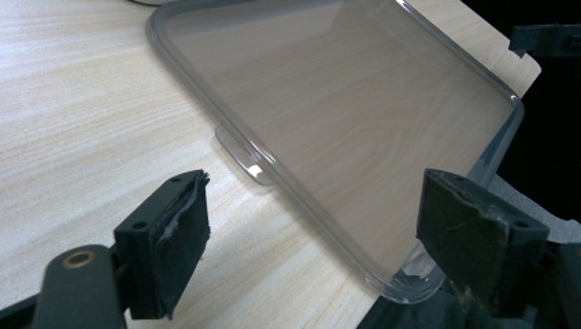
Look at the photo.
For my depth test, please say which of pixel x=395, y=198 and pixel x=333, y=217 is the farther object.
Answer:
Pixel x=395, y=198.
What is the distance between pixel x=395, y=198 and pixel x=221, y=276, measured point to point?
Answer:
About 0.116m.
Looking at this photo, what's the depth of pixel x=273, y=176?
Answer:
About 0.162m.
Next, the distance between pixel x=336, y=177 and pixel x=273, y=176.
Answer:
About 0.040m.
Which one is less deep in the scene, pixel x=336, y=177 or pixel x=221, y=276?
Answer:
Pixel x=221, y=276.
